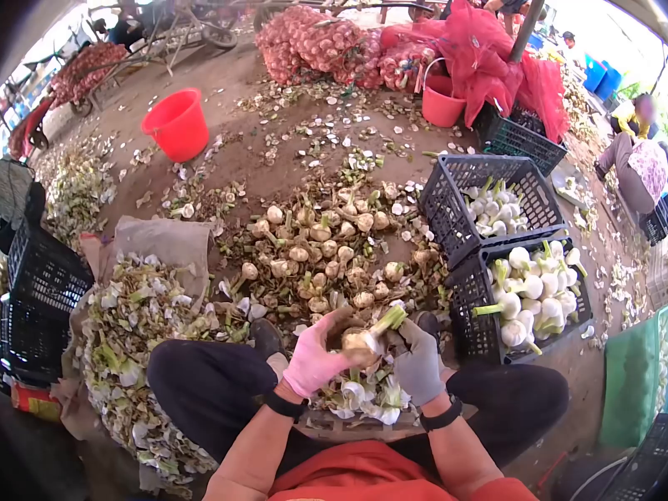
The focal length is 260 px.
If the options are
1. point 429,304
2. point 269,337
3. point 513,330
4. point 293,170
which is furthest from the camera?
point 293,170

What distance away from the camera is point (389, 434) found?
42.9 cm

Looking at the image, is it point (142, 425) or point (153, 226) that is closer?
point (142, 425)

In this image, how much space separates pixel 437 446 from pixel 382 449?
8.2 centimetres

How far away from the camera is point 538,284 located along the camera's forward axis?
48.0 cm

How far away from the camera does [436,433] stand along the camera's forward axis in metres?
0.273

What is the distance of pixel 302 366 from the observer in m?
0.313

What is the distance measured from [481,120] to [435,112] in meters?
0.291

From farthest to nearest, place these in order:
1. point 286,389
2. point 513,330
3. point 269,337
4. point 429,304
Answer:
point 429,304, point 269,337, point 513,330, point 286,389

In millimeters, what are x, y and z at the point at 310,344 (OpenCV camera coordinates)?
(-32, 126, 329)

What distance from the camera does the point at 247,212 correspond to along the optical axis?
34.71 inches

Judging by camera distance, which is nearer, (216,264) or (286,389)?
(286,389)

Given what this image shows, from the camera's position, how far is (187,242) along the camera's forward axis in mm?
755

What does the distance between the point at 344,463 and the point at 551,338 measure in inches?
24.75

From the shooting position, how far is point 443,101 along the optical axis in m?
0.943

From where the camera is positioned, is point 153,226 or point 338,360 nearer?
point 338,360

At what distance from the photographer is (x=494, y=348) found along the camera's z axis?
48.7 centimetres

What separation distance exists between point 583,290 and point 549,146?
29.68 inches

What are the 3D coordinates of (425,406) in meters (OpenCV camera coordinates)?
(0.125, 0.219, 0.293)

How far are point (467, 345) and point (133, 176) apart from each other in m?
1.620

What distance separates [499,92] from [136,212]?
168.1 cm

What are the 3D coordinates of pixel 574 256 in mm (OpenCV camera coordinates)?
(738, 22, 529)

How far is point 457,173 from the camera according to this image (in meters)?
0.730
